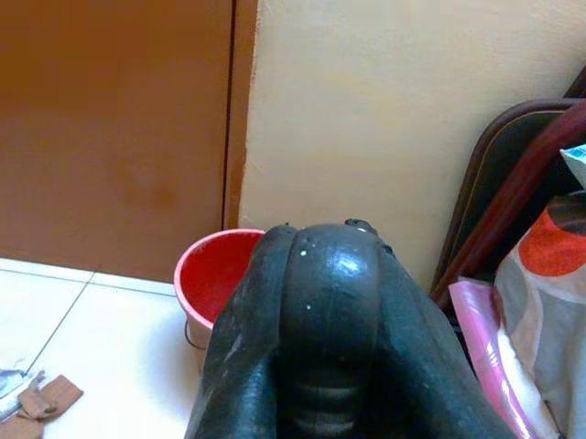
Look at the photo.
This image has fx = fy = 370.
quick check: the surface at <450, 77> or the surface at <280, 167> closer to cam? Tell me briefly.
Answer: The surface at <450, 77>, I think.
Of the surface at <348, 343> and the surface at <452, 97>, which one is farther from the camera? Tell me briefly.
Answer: The surface at <452, 97> is the more distant one.
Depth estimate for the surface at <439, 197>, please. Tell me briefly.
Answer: 74.8 centimetres, roughly.
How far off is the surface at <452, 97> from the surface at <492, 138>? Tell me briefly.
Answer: It's about 9.6 centimetres.
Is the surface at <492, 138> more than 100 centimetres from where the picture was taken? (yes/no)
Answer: no
